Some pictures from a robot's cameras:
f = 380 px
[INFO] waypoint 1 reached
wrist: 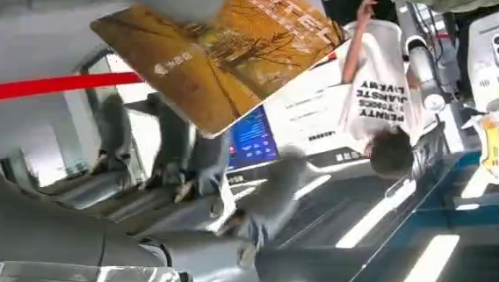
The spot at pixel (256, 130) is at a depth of 7.03 metres.
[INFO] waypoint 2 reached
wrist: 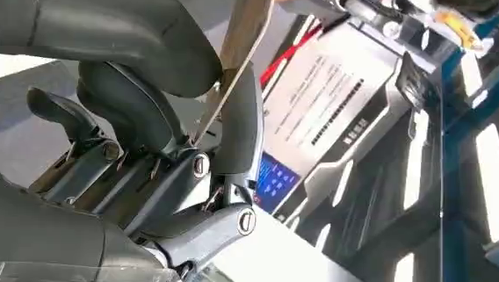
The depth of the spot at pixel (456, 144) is 3.64 metres.
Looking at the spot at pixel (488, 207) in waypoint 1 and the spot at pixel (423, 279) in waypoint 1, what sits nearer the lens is the spot at pixel (423, 279) in waypoint 1.
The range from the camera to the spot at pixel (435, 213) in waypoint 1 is 3.63 metres.
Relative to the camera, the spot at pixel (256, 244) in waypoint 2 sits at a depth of 3.41 metres.
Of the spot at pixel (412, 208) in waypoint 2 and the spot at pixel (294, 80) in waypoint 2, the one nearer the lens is the spot at pixel (412, 208) in waypoint 2.
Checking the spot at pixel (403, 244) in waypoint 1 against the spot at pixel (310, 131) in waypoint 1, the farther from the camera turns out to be the spot at pixel (310, 131) in waypoint 1.
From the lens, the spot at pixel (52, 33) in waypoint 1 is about 2.53 metres away.
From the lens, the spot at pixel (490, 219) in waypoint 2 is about 2.56 metres away.
